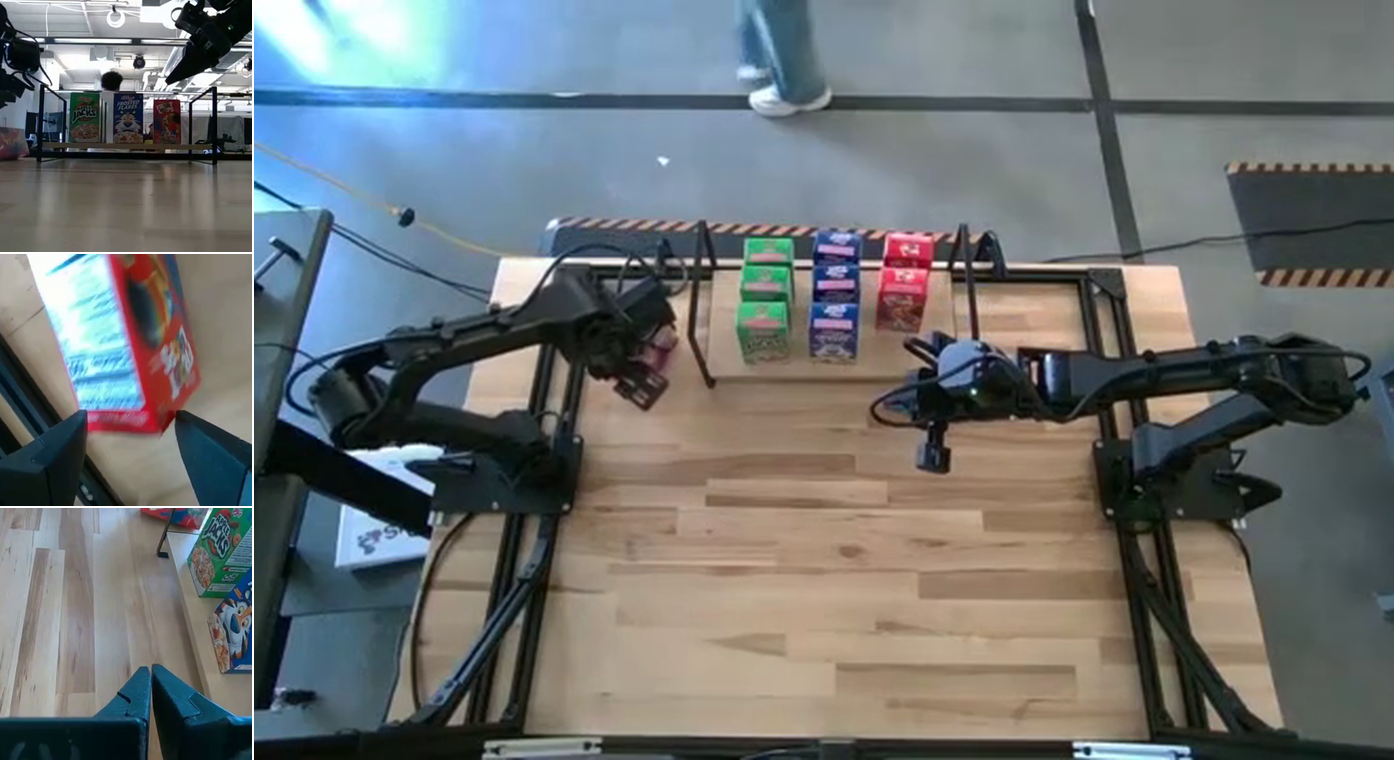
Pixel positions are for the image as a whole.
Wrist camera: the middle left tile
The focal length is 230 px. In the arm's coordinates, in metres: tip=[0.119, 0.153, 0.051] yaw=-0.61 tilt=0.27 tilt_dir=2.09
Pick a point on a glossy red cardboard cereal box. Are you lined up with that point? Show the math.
Glossy red cardboard cereal box: pixel (127, 345)
Where the gripper would land: (135, 421)
Error right in the image ≈ -0.003 m
Error up in the image ≈ 0.037 m
Image right, in the arm's axes = (cos(yaw), sin(yaw)) = (cos(-0.61), sin(-0.61)) = (0.820, -0.573)
Image up, in the arm's axes = (-sin(yaw), cos(yaw)) = (0.573, 0.820)
Move = error right × image right + error up × image up = -0.003 × (0.820, -0.573) + 0.037 × (0.573, 0.820) = (0.019, 0.032) m
New position = tip + move = (0.119, 0.153) + (0.019, 0.032) = (0.138, 0.185) m
Length of the move = √(0.019² + 0.032²) = 0.037 m
Lined up (within 0.02 m)? 0.037 ≥ 0.02, so no
